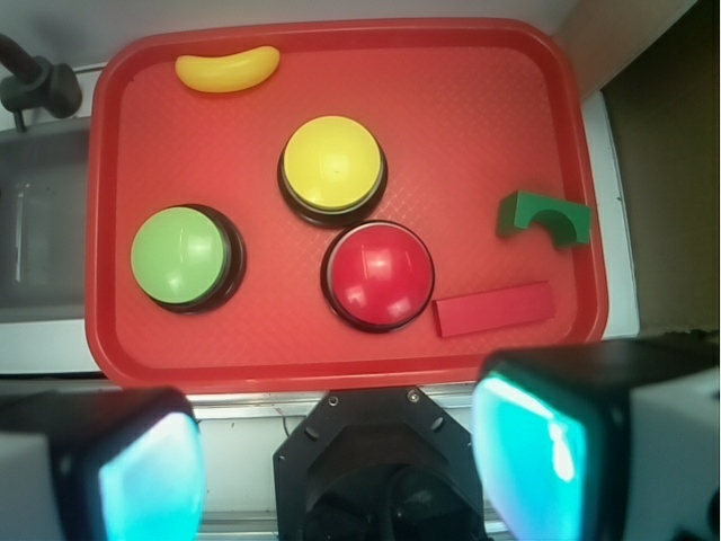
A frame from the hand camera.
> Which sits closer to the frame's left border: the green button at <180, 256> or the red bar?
The green button.
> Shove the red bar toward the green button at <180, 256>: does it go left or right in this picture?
Left.
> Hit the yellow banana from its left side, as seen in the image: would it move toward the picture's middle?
Yes.
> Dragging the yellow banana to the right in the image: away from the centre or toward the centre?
Toward the centre.
